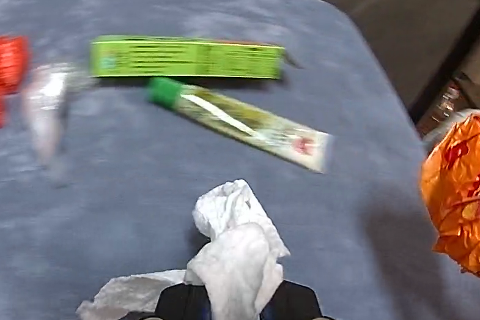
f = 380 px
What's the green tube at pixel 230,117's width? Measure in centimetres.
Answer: 3 cm
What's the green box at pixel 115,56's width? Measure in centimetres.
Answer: 3 cm
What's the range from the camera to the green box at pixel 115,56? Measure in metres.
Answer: 0.27 m
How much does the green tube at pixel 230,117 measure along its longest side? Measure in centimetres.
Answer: 15 cm
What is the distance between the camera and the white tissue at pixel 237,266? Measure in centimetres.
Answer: 10 cm
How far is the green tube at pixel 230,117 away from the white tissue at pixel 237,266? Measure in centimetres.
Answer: 18 cm
